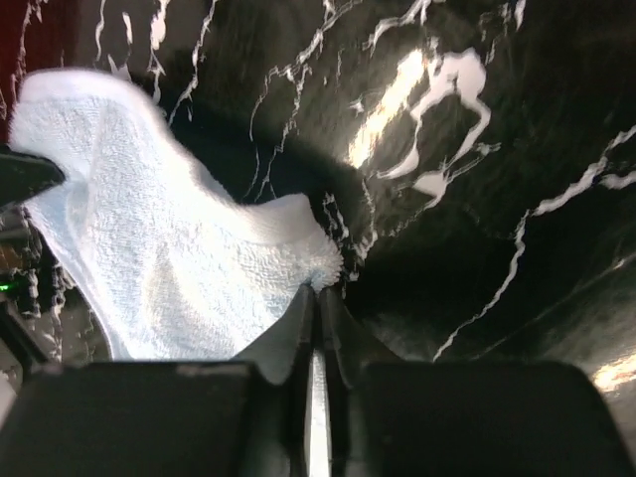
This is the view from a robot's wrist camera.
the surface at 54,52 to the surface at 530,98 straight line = 23 cm.
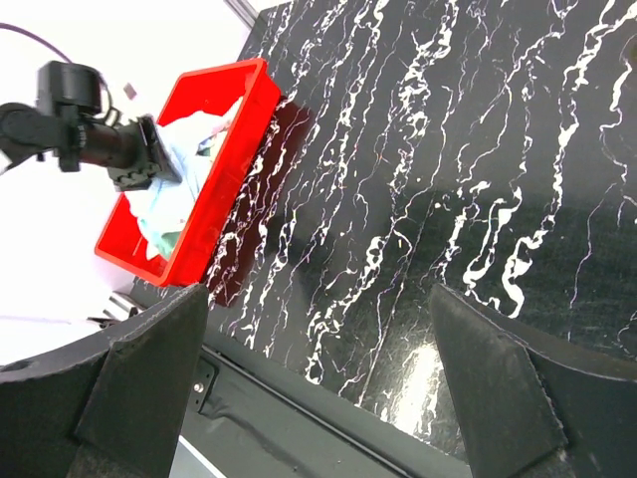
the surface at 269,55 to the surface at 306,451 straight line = 76 cm.
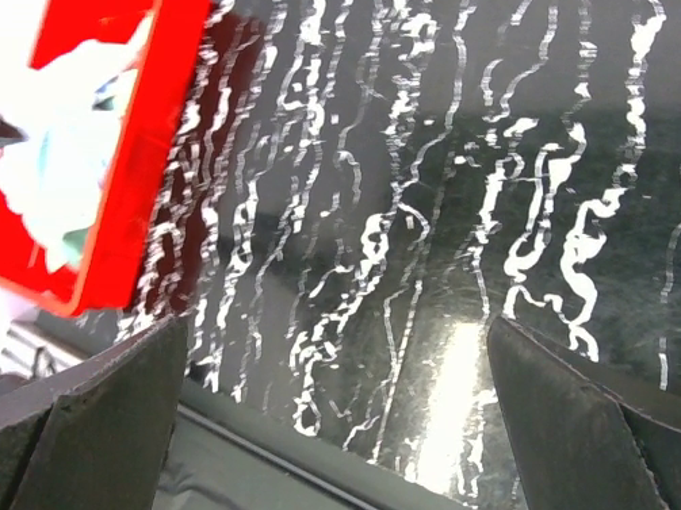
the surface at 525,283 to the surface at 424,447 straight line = 15 cm.
